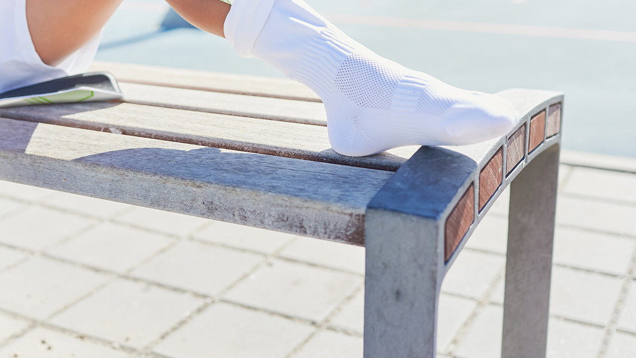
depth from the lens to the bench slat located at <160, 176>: 1.3 m
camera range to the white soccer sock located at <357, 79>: 1.4 m
